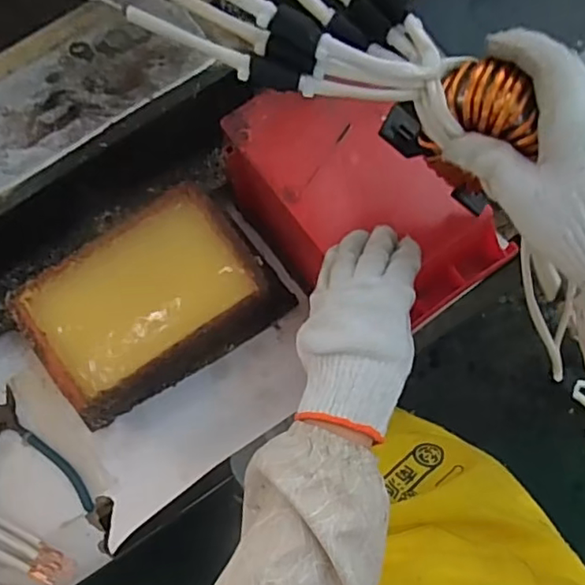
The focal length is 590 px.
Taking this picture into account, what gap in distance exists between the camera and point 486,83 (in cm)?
37.2

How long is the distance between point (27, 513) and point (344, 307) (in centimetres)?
37.0

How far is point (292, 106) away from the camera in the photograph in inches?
21.51

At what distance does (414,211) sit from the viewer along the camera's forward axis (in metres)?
0.49

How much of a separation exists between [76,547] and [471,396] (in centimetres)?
105.9

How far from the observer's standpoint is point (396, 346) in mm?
391

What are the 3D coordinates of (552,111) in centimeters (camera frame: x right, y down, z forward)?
(14.9, -9.6, 35.0)

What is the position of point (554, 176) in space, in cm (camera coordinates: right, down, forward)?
(15.1, -6.1, 34.4)

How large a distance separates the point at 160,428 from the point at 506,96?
39.8 centimetres

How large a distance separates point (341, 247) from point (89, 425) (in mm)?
295

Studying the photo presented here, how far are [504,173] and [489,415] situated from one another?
111.5 centimetres

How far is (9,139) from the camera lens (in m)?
0.59

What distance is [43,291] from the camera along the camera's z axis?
1.819 ft

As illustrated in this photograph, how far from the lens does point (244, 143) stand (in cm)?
53.4

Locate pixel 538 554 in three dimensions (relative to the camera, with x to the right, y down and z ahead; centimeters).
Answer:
(21.4, 22.8, 45.9)

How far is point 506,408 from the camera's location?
4.389 ft

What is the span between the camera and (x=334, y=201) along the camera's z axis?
1.664 feet

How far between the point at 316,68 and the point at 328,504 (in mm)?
265
